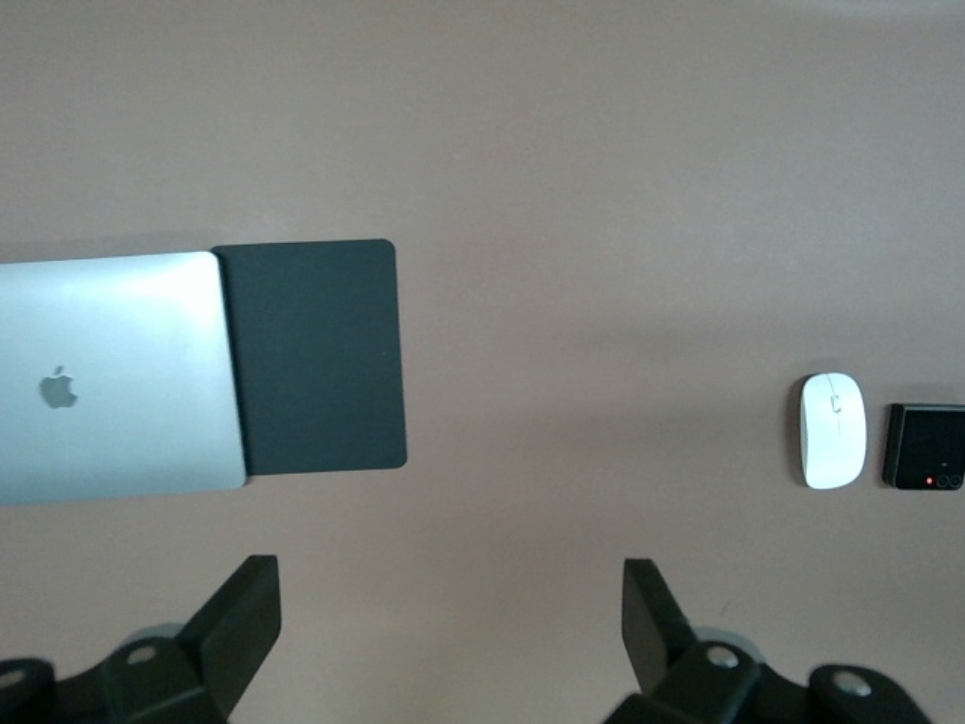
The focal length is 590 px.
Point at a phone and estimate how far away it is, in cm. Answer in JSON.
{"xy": [923, 447], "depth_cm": 55.7}
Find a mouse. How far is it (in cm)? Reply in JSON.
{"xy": [833, 429], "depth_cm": 53.5}
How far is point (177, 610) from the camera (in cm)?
54.8
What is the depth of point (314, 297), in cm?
51.4
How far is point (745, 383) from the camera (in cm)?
55.2
